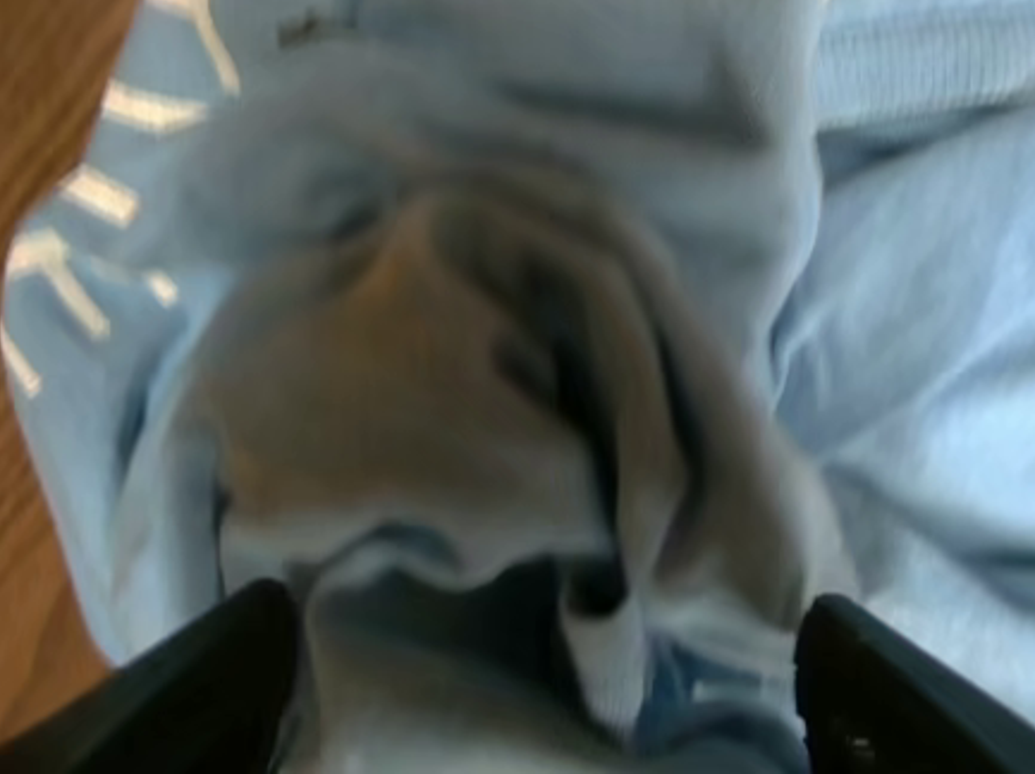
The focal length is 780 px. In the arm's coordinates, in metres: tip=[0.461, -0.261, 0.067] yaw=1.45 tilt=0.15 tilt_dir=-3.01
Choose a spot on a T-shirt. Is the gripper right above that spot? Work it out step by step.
T-shirt: at (505, 395)
Going straight down, the gripper lands at: (547, 575)
Gap right in the picture ~ -0.006 m
Gap up in the picture ~ 0.025 m
Picture right, in the arm's axes = (cos(yaw), sin(yaw)) = (cos(1.45), sin(1.45)) = (0.121, 0.993)
Picture up, in the arm's axes = (-sin(yaw), cos(yaw)) = (-0.993, 0.121)
Move = gap right * picture right + gap up * picture up = -0.006 * (0.121, 0.993) + 0.025 * (-0.993, 0.121) = (-0.026, -0.003) m
Target = tip + move = (0.461, -0.261) + (-0.026, -0.003) = (0.435, -0.264) m
Distance to move = sqrt((-0.026)**2 + (-0.003)**2) = 0.026 m
Lined up (within 0.02 m)? 0.026 >= 0.02, so no
